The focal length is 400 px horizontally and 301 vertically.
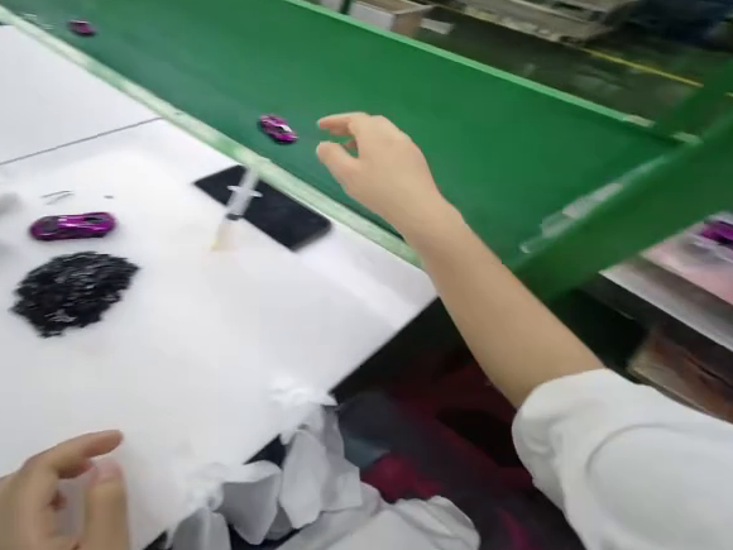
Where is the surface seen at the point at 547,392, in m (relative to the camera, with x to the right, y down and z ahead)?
(0.105, 0.092, 0.293)

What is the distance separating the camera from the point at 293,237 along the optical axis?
37.8 centimetres

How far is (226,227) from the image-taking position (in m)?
0.350

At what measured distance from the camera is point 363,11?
52.11 inches

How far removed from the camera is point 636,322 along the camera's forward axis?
40.9 cm

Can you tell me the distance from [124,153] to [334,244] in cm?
30.0

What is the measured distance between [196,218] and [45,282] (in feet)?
0.488

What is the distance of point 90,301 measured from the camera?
27.3 centimetres

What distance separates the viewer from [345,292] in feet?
1.170

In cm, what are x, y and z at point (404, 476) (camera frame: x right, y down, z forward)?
(2.7, 23.5, 40.8)

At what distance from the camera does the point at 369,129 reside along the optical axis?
0.286 meters

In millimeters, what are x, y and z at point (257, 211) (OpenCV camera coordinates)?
(-110, -86, 388)

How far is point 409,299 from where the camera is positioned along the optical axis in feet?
1.252

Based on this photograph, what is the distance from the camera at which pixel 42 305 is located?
259mm
